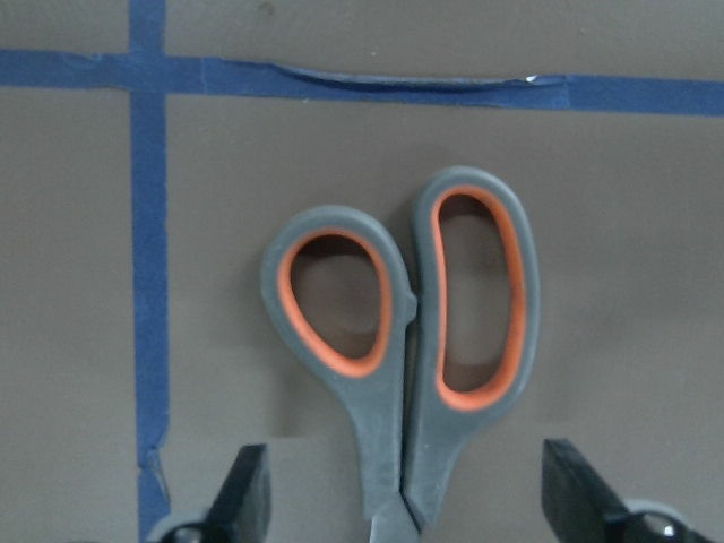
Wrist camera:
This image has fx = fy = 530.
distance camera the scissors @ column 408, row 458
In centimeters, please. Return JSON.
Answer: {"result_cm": 15.4}
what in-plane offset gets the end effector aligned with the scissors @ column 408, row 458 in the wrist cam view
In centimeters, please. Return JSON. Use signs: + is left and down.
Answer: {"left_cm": -0.1, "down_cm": -0.4}
